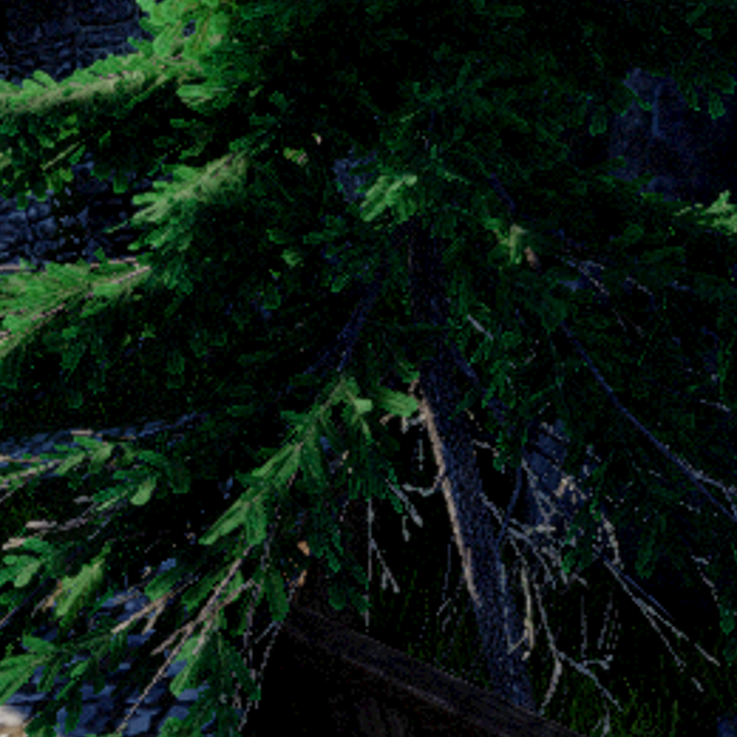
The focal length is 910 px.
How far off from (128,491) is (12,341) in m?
0.99

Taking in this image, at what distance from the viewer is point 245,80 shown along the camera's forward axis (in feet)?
10.7

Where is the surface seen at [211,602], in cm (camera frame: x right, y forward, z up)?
(-56, 345, -83)

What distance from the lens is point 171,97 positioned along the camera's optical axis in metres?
3.65

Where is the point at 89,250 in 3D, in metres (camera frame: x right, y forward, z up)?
(-5.52, 18.26, 2.45)

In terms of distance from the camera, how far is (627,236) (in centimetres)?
398

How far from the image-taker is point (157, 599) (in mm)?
3667

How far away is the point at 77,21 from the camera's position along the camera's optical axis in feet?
59.3

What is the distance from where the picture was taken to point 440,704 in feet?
12.0

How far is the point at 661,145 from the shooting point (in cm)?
797

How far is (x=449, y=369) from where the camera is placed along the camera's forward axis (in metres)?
5.04

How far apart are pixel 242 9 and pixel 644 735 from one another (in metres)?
5.37

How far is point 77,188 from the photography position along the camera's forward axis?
19688mm

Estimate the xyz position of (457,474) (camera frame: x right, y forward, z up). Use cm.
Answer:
(52, 518, -57)
